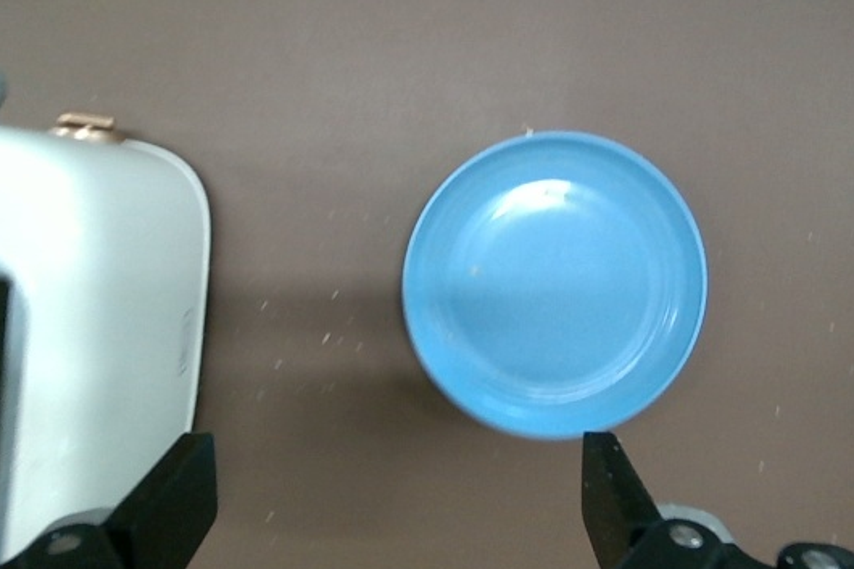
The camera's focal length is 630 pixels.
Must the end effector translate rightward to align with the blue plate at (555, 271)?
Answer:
yes
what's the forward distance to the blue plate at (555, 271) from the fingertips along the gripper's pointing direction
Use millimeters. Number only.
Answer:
258
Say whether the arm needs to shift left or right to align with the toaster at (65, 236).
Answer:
left
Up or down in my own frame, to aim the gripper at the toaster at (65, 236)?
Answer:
up
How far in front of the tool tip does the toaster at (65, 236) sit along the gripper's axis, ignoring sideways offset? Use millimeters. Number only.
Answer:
96
